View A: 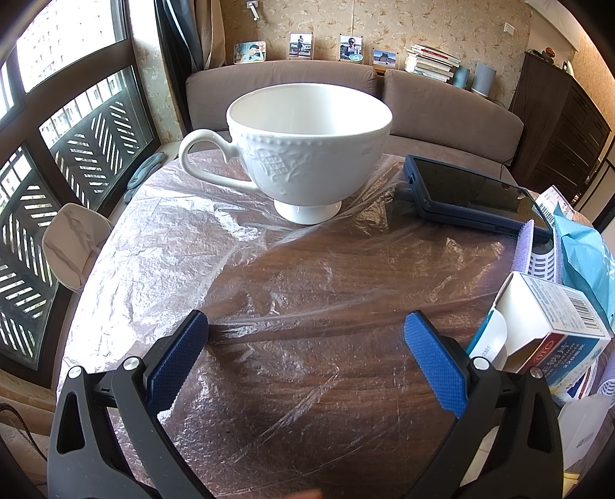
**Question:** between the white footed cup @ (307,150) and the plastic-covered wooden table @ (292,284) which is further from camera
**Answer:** the plastic-covered wooden table

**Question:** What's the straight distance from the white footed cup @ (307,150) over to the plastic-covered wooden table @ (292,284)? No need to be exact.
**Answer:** I'd say 65mm.

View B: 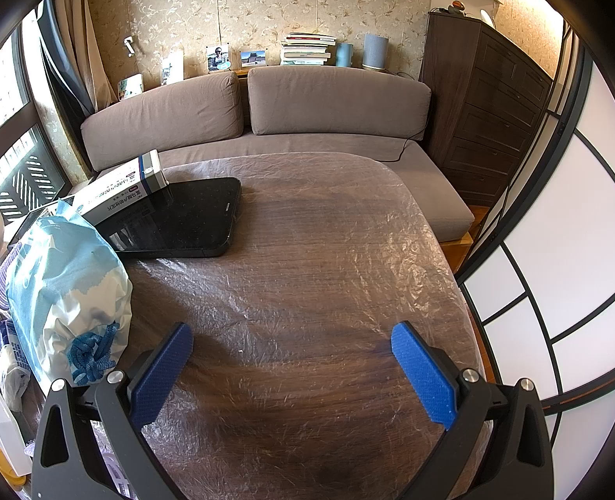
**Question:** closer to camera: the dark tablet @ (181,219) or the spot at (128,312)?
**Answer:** Going with the spot at (128,312).

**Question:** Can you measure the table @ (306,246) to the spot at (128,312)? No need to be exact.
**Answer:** About 109mm.

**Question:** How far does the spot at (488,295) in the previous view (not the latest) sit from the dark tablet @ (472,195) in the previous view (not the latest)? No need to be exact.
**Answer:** I'd say 77mm.

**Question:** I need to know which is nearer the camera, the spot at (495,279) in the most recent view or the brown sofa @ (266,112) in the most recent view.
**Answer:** The closer one is the spot at (495,279) in the most recent view.

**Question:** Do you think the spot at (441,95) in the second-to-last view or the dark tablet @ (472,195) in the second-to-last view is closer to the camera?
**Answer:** The dark tablet @ (472,195) in the second-to-last view is closest.

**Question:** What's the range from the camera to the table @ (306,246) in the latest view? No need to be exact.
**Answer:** Around 138mm.

